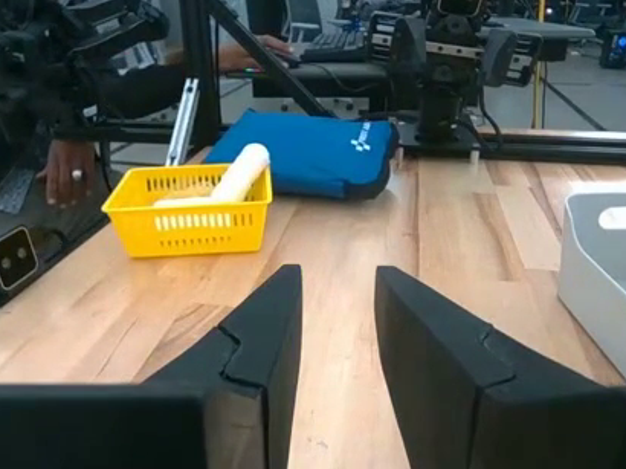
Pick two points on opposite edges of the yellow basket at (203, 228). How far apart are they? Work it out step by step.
Physical size ≈ 14.4 cm
Edge pixels: (107, 214), (267, 206)
Size in the image = √((267 − 107)² + (214 − 206)²) = 160 px
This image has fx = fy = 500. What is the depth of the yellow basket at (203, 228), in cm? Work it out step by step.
Distance = focal length × physical size / size in the image = 500 × 14.4 / 160 = 45.0 cm
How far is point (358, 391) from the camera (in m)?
0.314
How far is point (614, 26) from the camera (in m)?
4.455
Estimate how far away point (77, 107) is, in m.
0.840
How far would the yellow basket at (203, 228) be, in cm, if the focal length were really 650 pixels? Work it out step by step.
Distance = focal length × physical size / size in the image = 650 × 14.4 / 160 = 58.5 cm
